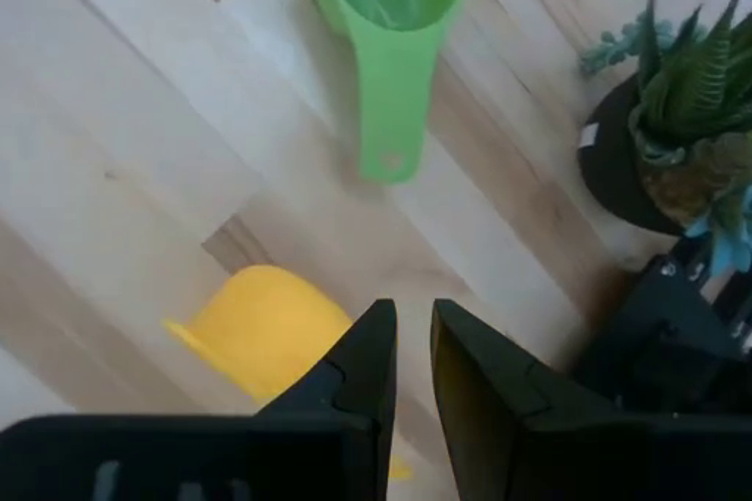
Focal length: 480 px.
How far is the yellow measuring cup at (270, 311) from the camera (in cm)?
19.0
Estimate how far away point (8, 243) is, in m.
0.208
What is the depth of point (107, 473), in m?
0.035
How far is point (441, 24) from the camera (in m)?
0.226
